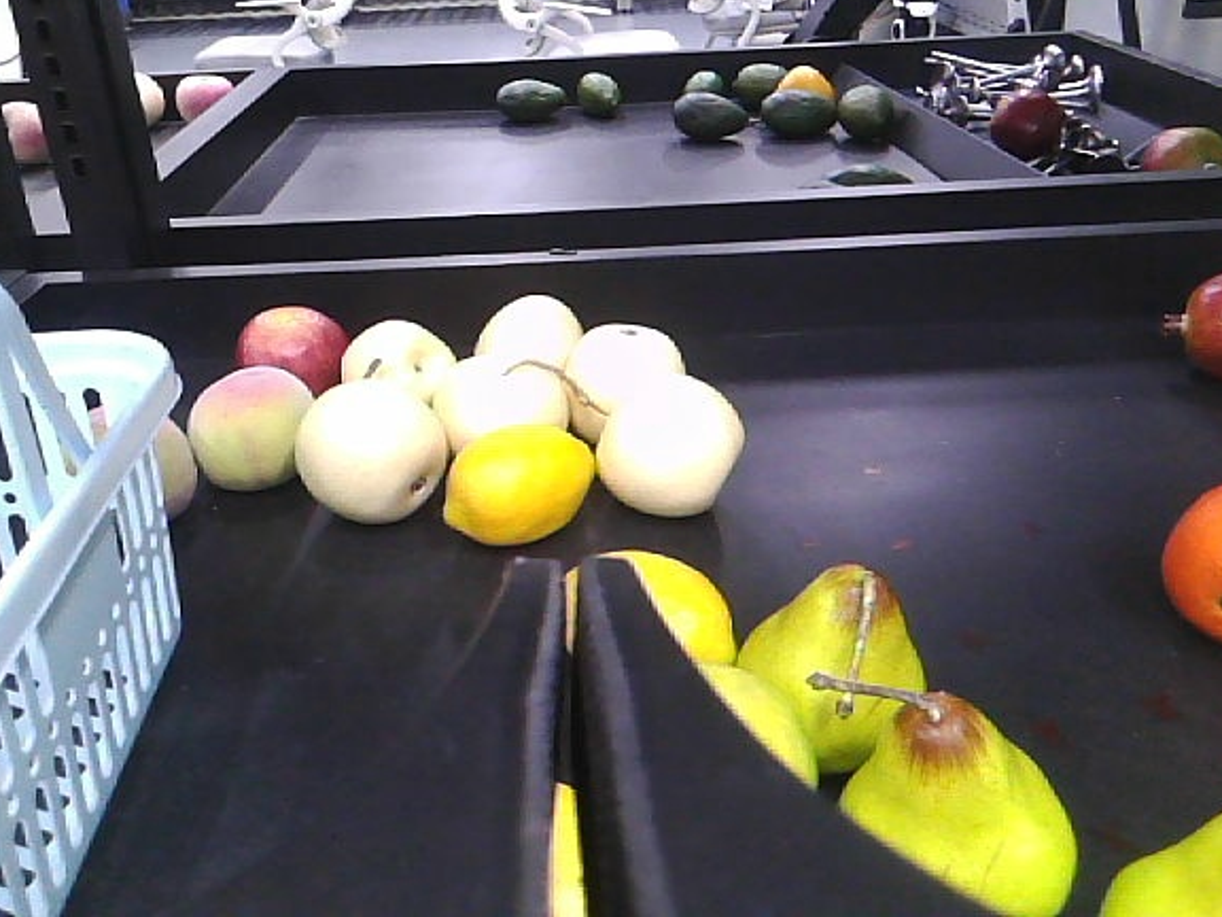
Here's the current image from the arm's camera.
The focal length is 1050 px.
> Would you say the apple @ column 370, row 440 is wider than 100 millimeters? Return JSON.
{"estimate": false}
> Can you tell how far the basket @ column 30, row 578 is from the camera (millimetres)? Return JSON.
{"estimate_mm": 332}
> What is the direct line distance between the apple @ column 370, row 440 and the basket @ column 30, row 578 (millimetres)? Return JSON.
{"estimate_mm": 263}
